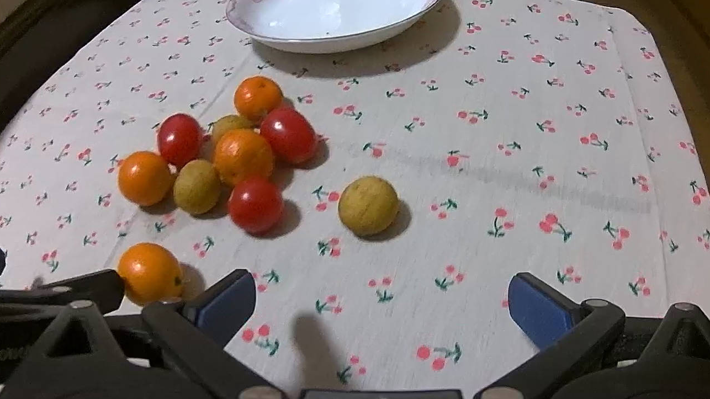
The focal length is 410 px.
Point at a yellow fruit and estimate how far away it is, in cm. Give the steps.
Location: (369, 201)
Opposite edges: (346, 227), (390, 183)
Apparent span = √((390 - 346)² + (227 - 183)²) = 62 px
True span ≈ 3.0 cm
Depth = focal length · true span / apparent span = 410 · 3.0 / 62 = 19.8 cm
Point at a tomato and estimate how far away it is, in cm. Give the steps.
Location: (255, 206)
Opposite edges: (236, 185), (275, 224)
Apparent span = √((275 - 236)² + (224 - 185)²) = 55 px
True span ≈ 2.8 cm
Depth = focal length · true span / apparent span = 410 · 2.8 / 55 = 20.9 cm
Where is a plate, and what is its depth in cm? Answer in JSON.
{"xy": [332, 2], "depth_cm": 36.1}
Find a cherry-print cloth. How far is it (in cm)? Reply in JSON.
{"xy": [528, 132], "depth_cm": 24.7}
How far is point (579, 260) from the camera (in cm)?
18.9
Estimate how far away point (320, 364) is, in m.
0.167
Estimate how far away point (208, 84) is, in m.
0.298
